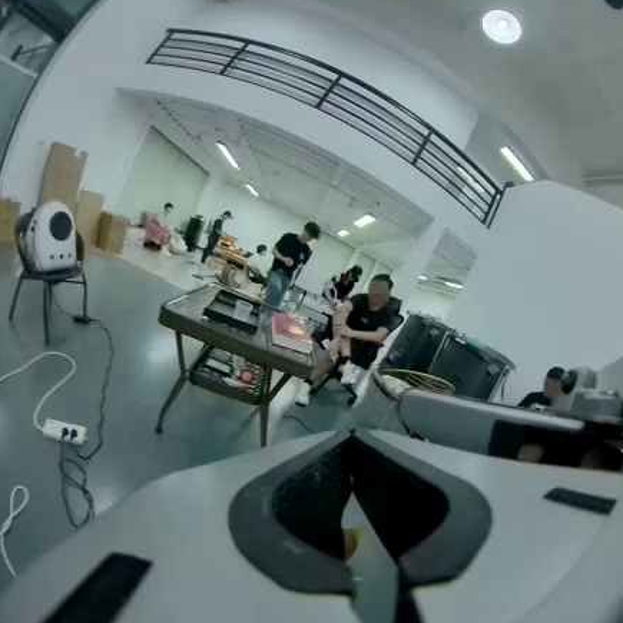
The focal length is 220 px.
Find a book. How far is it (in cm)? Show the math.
Pixel: (288, 331)
Edges: (271, 327), (309, 338)
Apparent size = √((309 - 271)² + (338 - 327)²) = 40 px
Real size ≈ 17.3 cm
Depth = focal length × real size / apparent size = 220 × 17.3 / 40 = 95.2 cm
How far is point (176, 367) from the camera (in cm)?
130.3
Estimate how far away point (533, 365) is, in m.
1.759
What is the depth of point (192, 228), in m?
4.869
